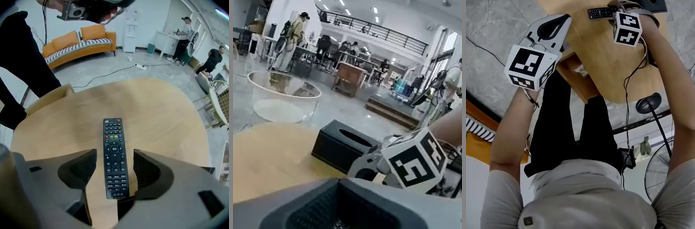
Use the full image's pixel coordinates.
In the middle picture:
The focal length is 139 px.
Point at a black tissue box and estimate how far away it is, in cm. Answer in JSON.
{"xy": [344, 147], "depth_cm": 37.8}
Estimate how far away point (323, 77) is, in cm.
399.5
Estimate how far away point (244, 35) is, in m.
4.09
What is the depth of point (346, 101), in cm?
313.0
